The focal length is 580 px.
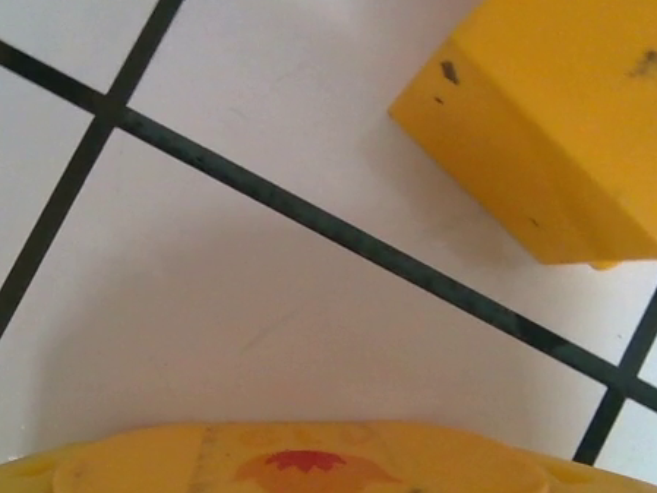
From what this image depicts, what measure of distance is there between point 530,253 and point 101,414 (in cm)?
7.8

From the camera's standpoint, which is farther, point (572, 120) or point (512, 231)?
point (512, 231)

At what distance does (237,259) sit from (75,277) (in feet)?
0.089

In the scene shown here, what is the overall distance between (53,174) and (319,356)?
2.13 inches

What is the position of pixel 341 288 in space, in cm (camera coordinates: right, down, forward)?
(0.2, 0.7, 9.9)

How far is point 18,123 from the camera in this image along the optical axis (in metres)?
0.093

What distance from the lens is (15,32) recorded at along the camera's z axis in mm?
93

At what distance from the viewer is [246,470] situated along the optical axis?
73mm

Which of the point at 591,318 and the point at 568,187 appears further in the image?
the point at 591,318

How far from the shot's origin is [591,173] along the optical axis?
73mm

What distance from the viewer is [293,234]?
9.8 centimetres

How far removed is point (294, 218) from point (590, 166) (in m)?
0.045

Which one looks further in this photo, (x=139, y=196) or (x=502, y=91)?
(x=139, y=196)

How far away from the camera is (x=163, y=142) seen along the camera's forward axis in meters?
0.096

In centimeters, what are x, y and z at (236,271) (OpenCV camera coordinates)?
(-1.6, 0.4, 9.6)

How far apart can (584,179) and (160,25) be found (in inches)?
2.77

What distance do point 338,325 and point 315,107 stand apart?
37 mm

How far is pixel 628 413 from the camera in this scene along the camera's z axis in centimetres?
10.5

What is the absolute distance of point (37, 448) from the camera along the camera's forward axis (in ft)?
0.295

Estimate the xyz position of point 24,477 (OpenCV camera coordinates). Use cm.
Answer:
(-4.2, 3.2, 7.4)

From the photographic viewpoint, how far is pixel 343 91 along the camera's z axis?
10.1 centimetres
